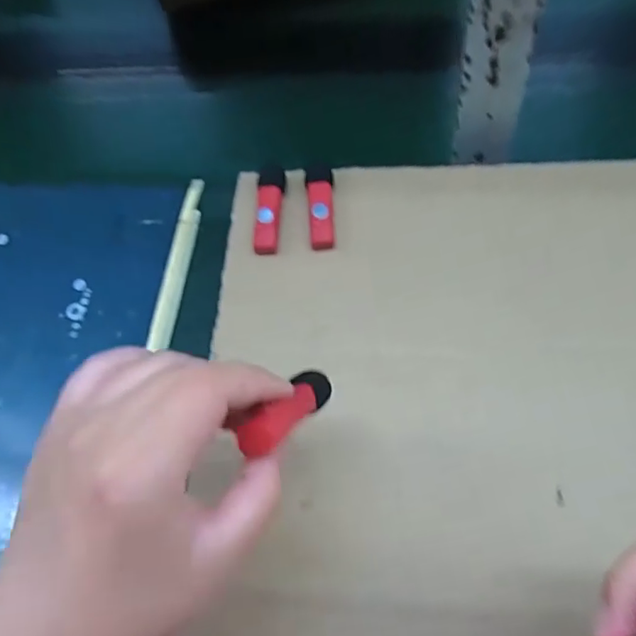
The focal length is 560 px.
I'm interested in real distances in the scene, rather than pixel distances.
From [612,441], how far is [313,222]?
0.214m

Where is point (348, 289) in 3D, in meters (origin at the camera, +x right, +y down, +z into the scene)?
(0.019, -0.018, 0.356)

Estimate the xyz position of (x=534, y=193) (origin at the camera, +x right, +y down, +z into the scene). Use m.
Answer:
(0.137, -0.079, 0.357)

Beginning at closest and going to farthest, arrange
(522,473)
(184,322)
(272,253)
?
(522,473) < (272,253) < (184,322)

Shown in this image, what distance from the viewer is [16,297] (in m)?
0.482

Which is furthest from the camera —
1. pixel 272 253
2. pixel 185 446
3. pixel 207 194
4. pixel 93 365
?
pixel 207 194

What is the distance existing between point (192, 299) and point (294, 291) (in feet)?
0.455

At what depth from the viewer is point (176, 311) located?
46.0cm

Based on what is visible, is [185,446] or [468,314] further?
[468,314]

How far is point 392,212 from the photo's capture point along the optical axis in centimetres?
36.6

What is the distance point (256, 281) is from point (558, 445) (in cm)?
20.0

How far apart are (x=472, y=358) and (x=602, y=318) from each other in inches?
2.99

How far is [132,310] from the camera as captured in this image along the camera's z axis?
466mm

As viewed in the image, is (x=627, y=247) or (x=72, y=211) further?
(x=72, y=211)

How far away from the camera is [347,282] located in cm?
35.7

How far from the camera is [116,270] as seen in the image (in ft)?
1.593

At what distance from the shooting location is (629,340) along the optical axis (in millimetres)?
316

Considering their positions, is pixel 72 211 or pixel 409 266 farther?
pixel 72 211

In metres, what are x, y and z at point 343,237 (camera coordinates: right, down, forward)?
(0.016, -0.052, 0.366)

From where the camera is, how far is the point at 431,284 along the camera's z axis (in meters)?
0.344

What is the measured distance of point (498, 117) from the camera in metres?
0.380

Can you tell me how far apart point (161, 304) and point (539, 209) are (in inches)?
11.62

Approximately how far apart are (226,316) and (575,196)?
9.04 inches
